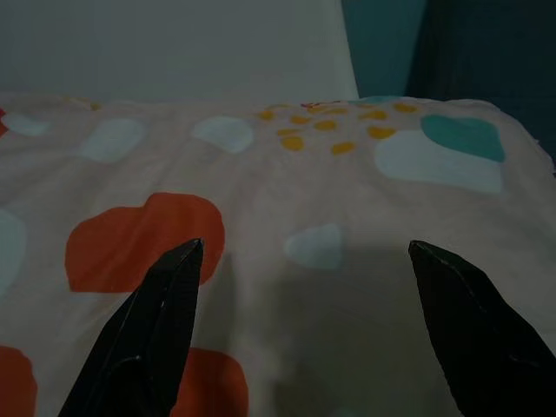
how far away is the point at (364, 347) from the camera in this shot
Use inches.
5
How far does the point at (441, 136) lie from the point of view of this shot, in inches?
8
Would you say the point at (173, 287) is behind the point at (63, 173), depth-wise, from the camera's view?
no
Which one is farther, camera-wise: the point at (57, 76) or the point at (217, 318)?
point at (57, 76)
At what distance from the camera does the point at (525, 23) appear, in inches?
11
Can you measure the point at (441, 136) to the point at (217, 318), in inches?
6
